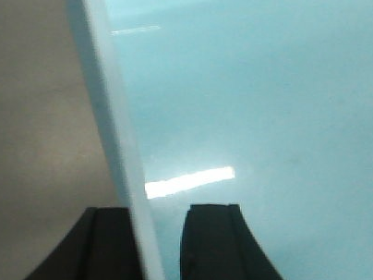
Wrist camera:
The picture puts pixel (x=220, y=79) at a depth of 0.196 m.
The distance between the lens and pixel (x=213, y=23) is 0.200 m.
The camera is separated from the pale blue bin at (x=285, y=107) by 0.202 m.
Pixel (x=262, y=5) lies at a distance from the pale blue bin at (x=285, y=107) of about 0.048 m.
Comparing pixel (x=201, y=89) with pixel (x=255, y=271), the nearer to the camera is pixel (x=255, y=271).
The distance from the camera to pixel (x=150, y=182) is 0.182 m.
